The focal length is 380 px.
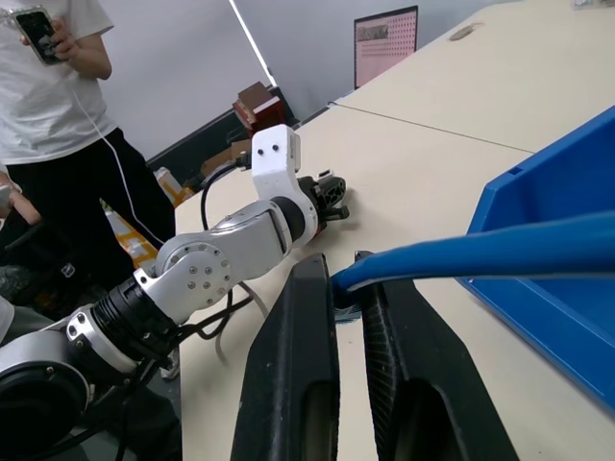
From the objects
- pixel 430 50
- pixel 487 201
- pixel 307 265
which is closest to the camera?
pixel 307 265

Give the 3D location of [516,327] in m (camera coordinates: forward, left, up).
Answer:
(0.198, -0.114, -0.052)

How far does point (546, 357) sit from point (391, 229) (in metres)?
0.175

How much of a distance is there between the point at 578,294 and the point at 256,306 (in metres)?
0.252

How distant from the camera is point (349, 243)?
37.2cm

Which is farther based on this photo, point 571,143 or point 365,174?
point 365,174

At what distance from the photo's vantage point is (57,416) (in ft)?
0.809

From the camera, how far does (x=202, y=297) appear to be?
294 mm

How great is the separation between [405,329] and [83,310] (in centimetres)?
28.1

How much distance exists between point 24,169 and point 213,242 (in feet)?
3.313

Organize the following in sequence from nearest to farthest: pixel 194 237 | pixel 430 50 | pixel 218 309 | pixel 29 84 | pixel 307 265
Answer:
1. pixel 307 265
2. pixel 194 237
3. pixel 218 309
4. pixel 430 50
5. pixel 29 84

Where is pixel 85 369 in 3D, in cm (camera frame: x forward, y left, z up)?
(26.6, 15.4, -9.9)

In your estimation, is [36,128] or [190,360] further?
[36,128]

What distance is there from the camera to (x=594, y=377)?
0.162 metres

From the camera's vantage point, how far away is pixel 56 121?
98.0 centimetres

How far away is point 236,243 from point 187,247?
3.8 cm

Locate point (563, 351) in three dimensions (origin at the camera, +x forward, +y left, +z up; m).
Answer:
(0.175, -0.123, -0.057)

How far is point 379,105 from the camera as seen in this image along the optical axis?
0.624 meters

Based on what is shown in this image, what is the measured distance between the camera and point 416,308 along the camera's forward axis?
72 mm

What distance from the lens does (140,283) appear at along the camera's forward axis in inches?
10.96

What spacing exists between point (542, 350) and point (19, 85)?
119.1cm

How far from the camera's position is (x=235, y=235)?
0.299m

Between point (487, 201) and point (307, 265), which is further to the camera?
point (487, 201)
